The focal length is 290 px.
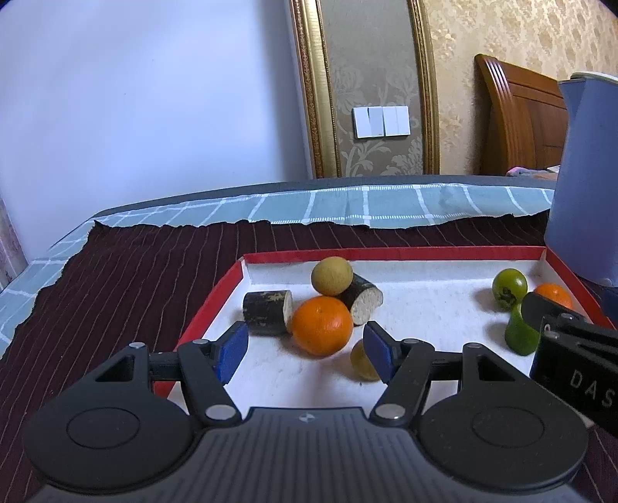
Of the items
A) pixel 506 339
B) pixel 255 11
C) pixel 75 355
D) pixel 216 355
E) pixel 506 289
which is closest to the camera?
pixel 216 355

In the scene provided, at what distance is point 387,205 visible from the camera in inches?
16.98

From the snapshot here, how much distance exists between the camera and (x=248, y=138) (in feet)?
2.66

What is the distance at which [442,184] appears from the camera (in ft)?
1.53

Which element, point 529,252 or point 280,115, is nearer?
point 529,252

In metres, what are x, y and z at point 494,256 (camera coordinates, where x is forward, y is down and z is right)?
(0.237, -0.001, 0.181)

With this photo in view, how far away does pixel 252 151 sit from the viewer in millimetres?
831

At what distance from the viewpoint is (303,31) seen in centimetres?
58.9

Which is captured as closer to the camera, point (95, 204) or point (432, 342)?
point (432, 342)

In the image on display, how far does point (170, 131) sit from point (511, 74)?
47.46 inches

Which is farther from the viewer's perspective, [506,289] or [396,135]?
[396,135]

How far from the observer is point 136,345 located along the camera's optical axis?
8.8cm

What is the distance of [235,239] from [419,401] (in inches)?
13.86

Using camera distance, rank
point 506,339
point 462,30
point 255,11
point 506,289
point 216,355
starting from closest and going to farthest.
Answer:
1. point 216,355
2. point 506,339
3. point 506,289
4. point 255,11
5. point 462,30

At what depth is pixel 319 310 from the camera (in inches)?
7.71

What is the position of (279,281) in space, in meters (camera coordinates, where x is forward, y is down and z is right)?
(0.278, 0.023, -0.026)

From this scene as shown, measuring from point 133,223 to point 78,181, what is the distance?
52.8 cm

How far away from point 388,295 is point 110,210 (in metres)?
0.80

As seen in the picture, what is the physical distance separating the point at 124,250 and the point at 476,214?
557mm

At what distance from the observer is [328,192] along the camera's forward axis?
49.9 centimetres

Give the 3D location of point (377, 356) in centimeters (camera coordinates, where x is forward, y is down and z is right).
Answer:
(11.8, 4.3, 3.1)

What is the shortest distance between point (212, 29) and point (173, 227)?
2.116ft

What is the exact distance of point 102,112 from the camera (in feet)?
2.23
